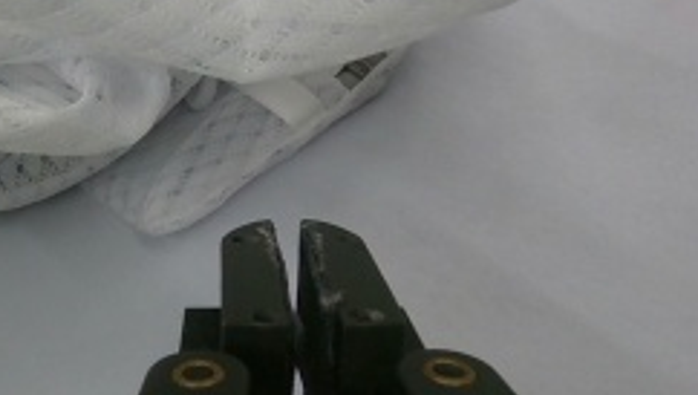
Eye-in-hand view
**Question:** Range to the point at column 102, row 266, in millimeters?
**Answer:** Approx. 154 mm

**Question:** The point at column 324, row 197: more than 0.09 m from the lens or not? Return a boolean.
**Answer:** True

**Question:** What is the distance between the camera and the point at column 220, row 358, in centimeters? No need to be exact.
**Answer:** Approx. 7 cm

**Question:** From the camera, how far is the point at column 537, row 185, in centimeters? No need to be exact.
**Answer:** Approx. 16 cm

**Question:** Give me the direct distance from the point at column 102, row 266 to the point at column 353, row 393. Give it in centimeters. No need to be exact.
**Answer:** Approx. 10 cm

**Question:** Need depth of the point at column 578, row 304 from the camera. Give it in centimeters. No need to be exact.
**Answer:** Approx. 14 cm

